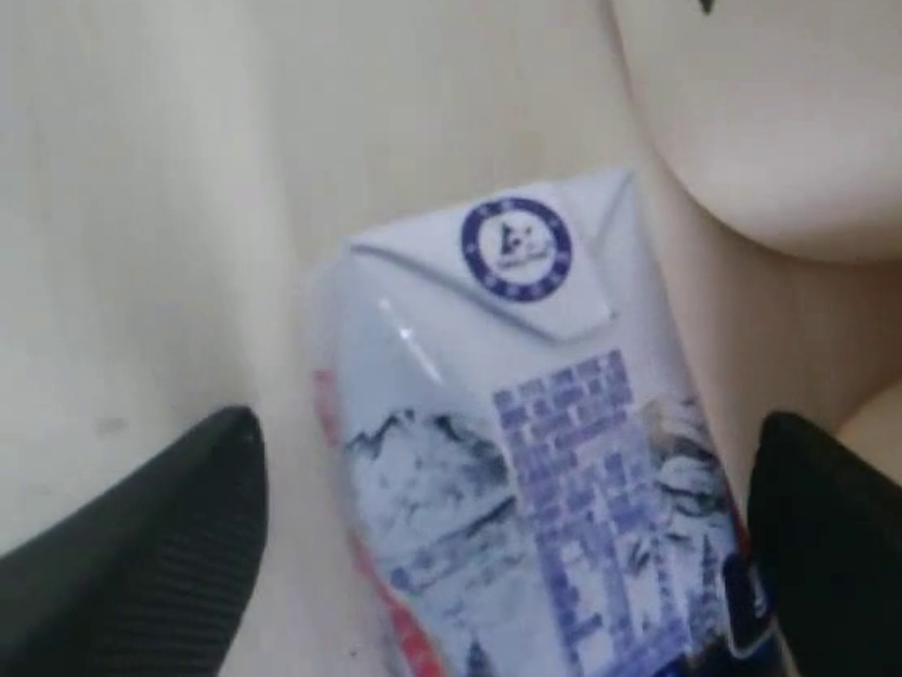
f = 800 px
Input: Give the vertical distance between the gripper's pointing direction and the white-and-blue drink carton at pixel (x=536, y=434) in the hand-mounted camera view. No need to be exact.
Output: 0.02 m up.
